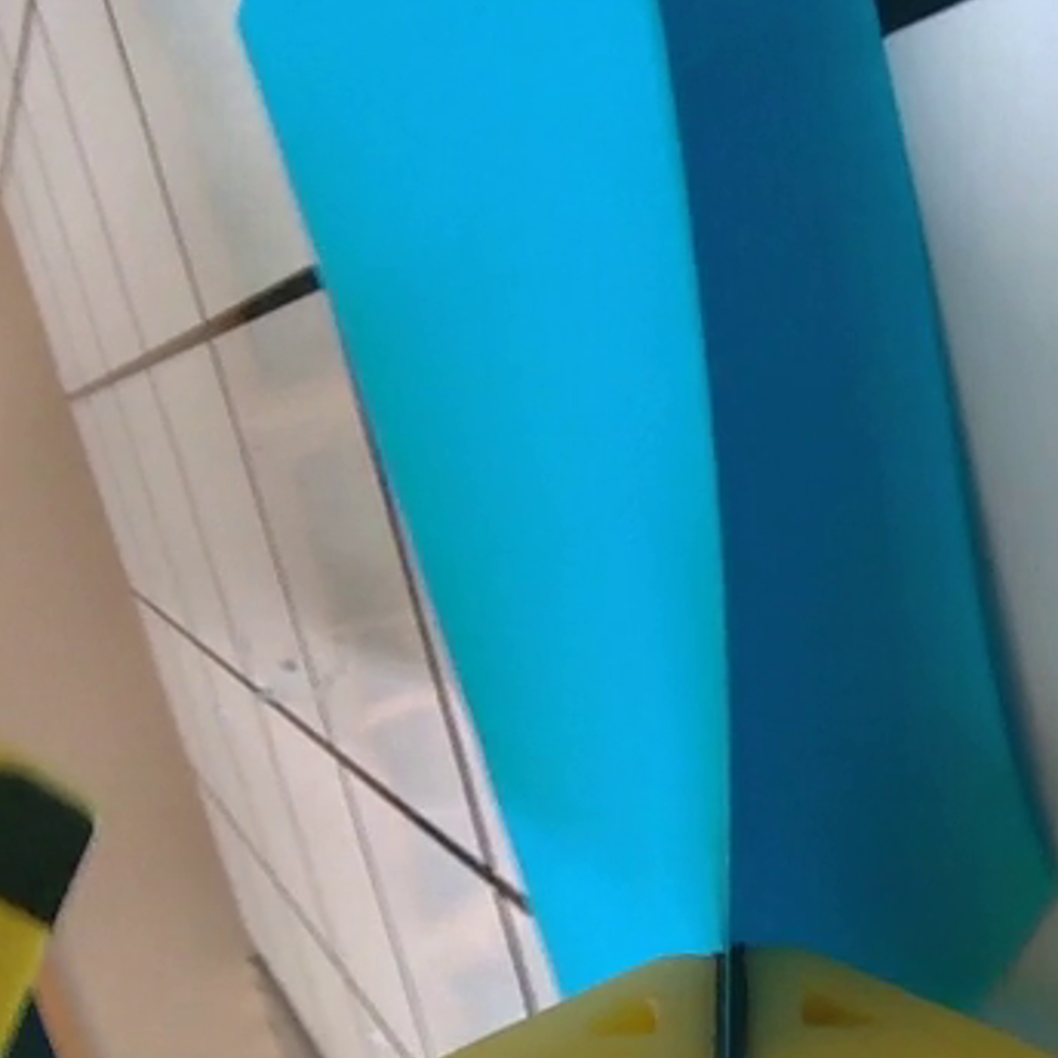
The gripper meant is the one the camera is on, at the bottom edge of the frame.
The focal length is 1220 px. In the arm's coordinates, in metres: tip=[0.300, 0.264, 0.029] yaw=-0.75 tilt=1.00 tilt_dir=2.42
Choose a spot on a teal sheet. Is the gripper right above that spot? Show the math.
Teal sheet: pixel (616, 407)
Where the gripper would land: (897, 935)
Error right in the image ≈ -0.025 m
Error up in the image ≈ 0.041 m
Image right, in the arm's axes = (cos(yaw), sin(yaw)) = (cos(-0.75), sin(-0.75)) = (0.732, -0.682)
Image up, in the arm's axes = (-sin(yaw), cos(yaw)) = (0.682, 0.732)
Move = error right × image right + error up × image up = -0.025 × (0.732, -0.682) + 0.041 × (0.682, 0.732) = (0.010, 0.047) m
Goal = tip + move = (0.300, 0.264) + (0.010, 0.047) = (0.310, 0.311) m
Distance to move = √(0.010² + 0.047²) = 0.048 m
Lined up (within 0.02 m)? 0.048 ≥ 0.02, so no
